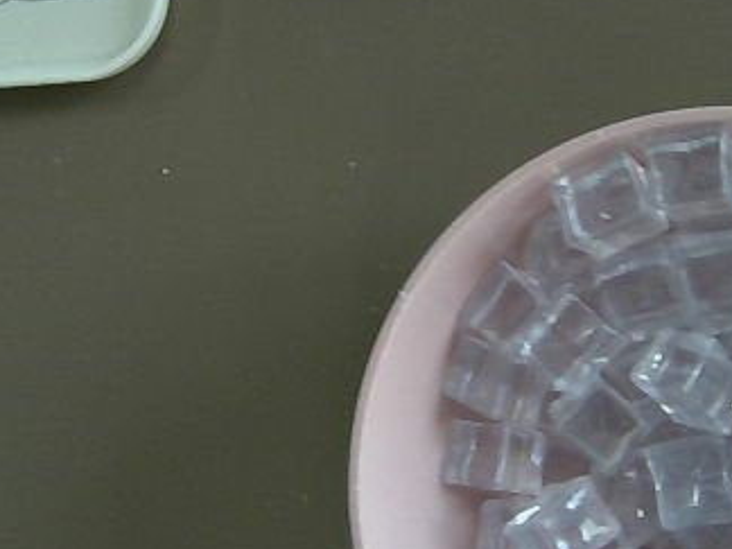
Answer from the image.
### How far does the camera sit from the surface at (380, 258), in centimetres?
Somewhere near 38.3 cm.

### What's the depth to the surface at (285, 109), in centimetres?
It's 39.3 cm away.

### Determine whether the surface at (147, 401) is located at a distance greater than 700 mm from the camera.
nope

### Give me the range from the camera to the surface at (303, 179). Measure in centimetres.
Somewhere near 39.2 cm.

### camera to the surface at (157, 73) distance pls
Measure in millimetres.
Approximately 408 mm.

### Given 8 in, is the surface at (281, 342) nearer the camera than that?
nope

